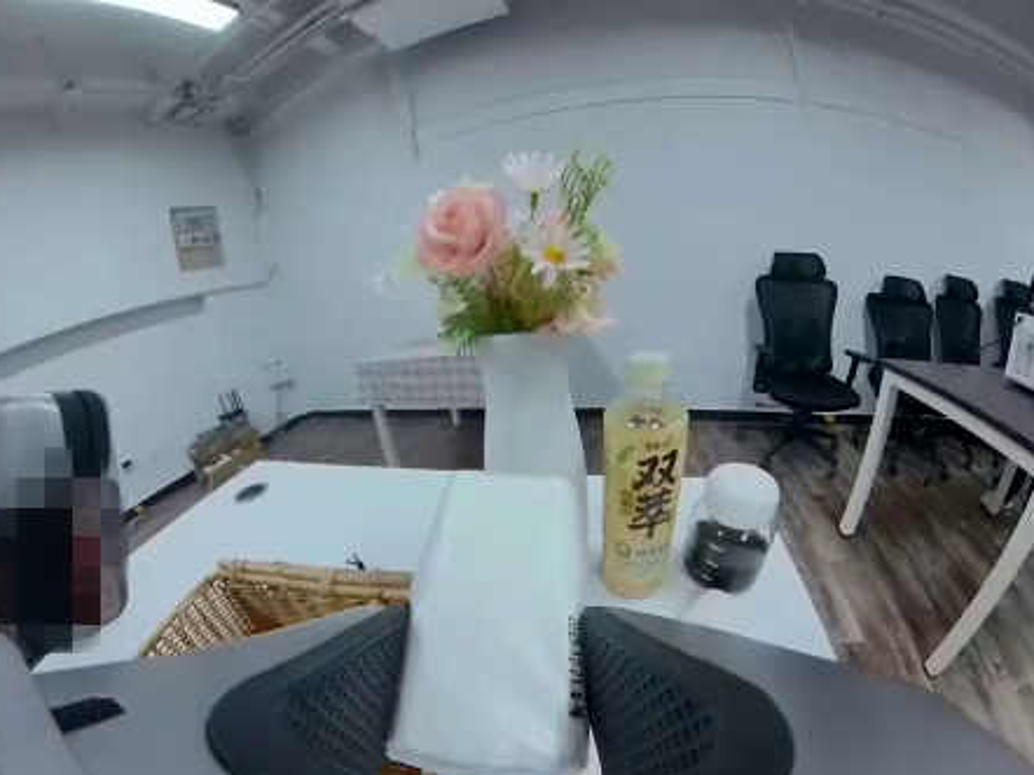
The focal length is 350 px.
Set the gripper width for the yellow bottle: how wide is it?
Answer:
The yellow bottle is approximately 55 mm in width.
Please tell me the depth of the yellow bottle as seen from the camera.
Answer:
From the look of it, the yellow bottle is 227 mm from the camera.
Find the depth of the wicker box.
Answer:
The wicker box has a depth from the camera of 248 mm.
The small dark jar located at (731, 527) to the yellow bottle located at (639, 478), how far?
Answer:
In the real scene, the small dark jar and the yellow bottle are separated by 103 mm, point to point.
